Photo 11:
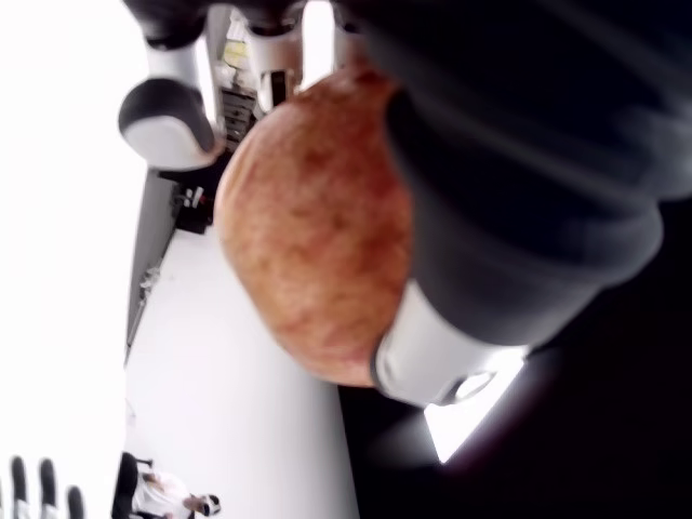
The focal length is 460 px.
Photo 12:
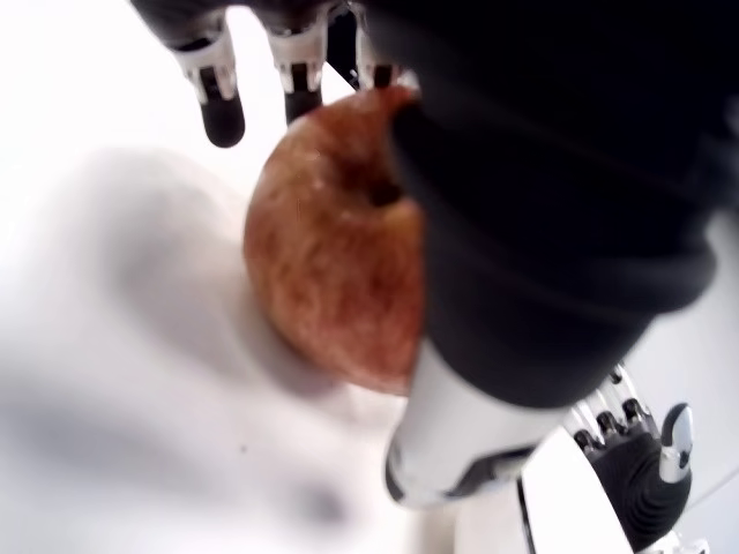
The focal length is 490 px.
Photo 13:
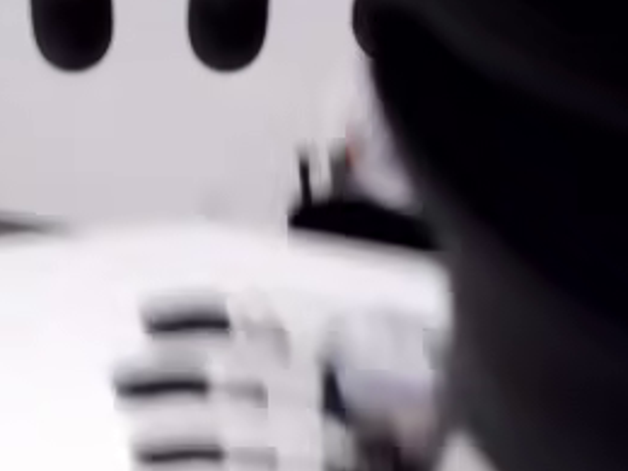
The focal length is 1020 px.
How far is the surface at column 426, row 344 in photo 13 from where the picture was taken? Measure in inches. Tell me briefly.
8 in or so.
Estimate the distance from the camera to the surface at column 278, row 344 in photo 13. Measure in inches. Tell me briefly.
It's about 11 in away.
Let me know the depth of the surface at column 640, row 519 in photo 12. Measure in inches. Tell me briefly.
Roughly 8 in.
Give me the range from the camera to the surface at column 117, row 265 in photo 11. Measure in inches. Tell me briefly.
22 in.
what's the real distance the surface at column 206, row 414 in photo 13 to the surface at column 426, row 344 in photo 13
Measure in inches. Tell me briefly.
Around 4 in.
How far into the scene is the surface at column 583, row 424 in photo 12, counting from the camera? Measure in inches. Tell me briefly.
11 in, roughly.
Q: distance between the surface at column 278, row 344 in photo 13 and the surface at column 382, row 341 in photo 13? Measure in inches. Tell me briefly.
I'd say 4 in.
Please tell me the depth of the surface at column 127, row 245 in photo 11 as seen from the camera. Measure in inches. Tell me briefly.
It's about 23 in away.
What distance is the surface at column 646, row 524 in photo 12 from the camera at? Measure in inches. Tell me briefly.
Its depth is about 8 in.
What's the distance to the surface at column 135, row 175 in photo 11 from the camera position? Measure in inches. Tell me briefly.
It's roughly 21 in from the lens.
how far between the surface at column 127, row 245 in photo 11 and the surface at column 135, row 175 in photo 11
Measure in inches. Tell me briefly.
Around 5 in, point to point.
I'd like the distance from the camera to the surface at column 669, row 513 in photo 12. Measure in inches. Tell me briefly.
Approximately 8 in.
